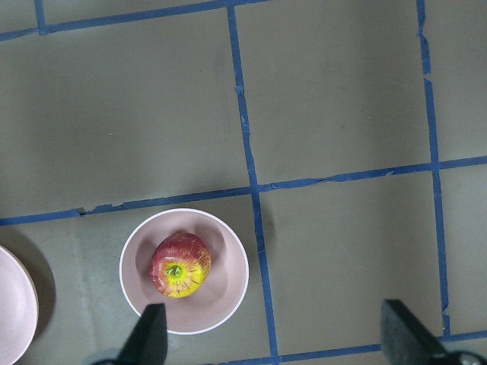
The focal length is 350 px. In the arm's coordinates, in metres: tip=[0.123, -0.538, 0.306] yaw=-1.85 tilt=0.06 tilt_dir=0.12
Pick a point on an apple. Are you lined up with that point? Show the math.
Apple: at (181, 258)
Spot straight below the gripper: (260, 218)
Offset right in the picture ≈ -0.093 m
Offset up in the picture ≈ -0.036 m
Picture right, in the arm's axes = (cos(yaw), sin(yaw)) = (cos(-1.85), sin(-1.85)) = (-0.276, -0.961)
Picture up, in the arm's axes = (-sin(yaw), cos(yaw)) = (0.961, -0.276)
Move = offset right × picture right + offset up × picture up = -0.093 × (-0.276, -0.961) + (-0.036) × (0.961, -0.276) = (-0.009, 0.099) m
Target = tip + move = (0.123, -0.538) + (-0.009, 0.099) = (0.114, -0.439) m
Distance to move = √((-0.009)² + 0.099²) = 0.099 m
Lined up (within 0.02 m)? 0.099 ≥ 0.02, so no
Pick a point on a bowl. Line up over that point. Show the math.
Bowl: at (193, 315)
Spot straight below the gripper: (260, 218)
Offset right in the picture ≈ -0.087 m
Offset up in the picture ≈ -0.117 m
Picture right, in the arm's axes = (cos(yaw), sin(yaw)) = (cos(-1.85), sin(-1.85)) = (-0.276, -0.961)
Picture up, in the arm's axes = (-sin(yaw), cos(yaw)) = (0.961, -0.276)
Move = offset right × picture right + offset up × picture up = -0.087 × (-0.276, -0.961) + (-0.117) × (0.961, -0.276) = (-0.088, 0.116) m
Target = tip + move = (0.123, -0.538) + (-0.088, 0.116) = (0.035, -0.422) m
Distance to move = √((-0.088)² + 0.116²) = 0.146 m
Lined up already (within 0.02 m)? 0.146 ≥ 0.02, so no
